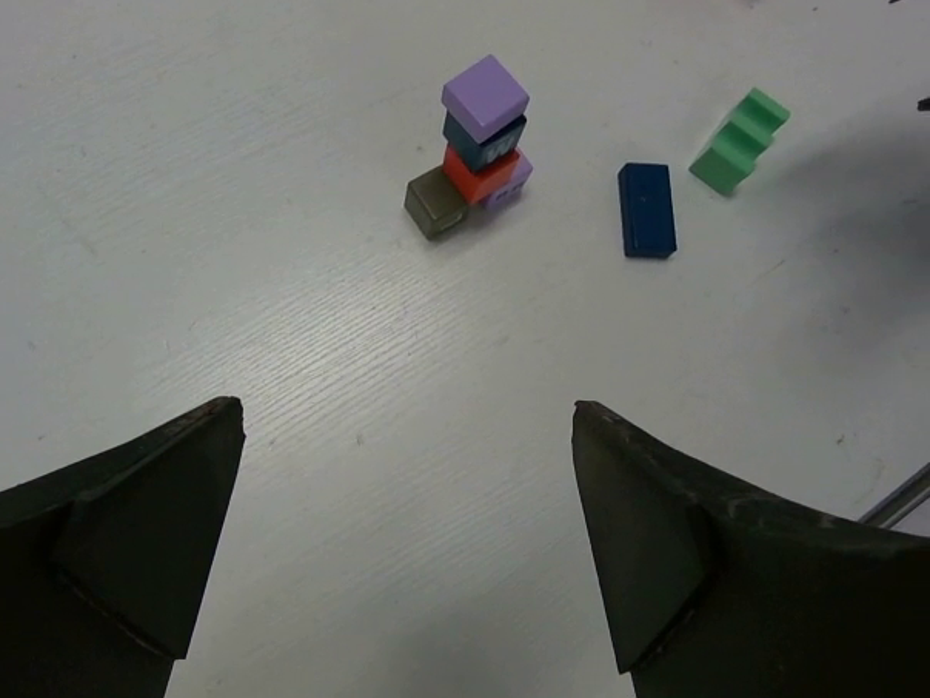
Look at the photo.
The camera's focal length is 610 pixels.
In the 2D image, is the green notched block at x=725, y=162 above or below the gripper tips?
Above.
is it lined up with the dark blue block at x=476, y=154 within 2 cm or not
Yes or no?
No.
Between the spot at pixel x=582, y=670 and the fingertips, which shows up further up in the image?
The fingertips.
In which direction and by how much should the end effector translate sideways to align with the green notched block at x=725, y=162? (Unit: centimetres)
Right: 19.5 cm.
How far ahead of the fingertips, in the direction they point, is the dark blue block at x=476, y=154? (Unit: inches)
About 7.3 in.
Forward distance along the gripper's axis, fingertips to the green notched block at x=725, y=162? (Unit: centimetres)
About 25.3 cm.
